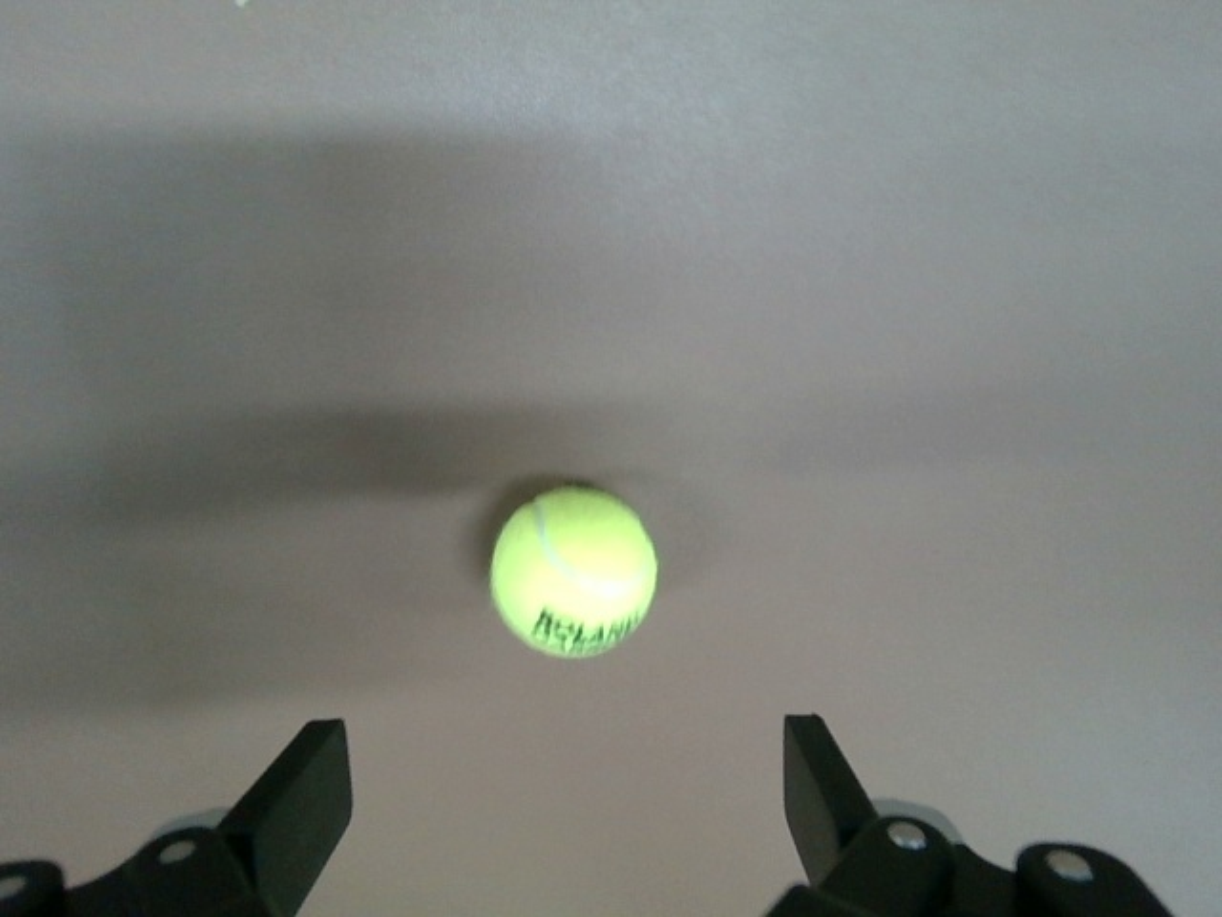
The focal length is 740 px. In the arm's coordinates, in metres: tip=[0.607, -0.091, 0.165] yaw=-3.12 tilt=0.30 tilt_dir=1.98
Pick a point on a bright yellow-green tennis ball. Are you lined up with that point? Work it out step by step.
Bright yellow-green tennis ball: at (575, 562)
Going straight down, the gripper lands at: (540, 451)
Offset right in the picture ≈ 0.010 m
Offset up in the picture ≈ -0.024 m
Picture right, in the arm's axes = (cos(yaw), sin(yaw)) = (cos(-3.12), sin(-3.12)) = (-1.000, -0.022)
Picture up, in the arm's axes = (-sin(yaw), cos(yaw)) = (0.022, -1.000)
Move = offset right × picture right + offset up × picture up = 0.010 × (-1.000, -0.022) + (-0.024) × (0.022, -1.000) = (-0.011, 0.024) m
New position = tip + move = (0.607, -0.091) + (-0.011, 0.024) = (0.596, -0.067) m
Distance to move = √((-0.011)² + 0.024²) = 0.026 m
Lined up (within 0.02 m)? 0.026 ≥ 0.02, so no
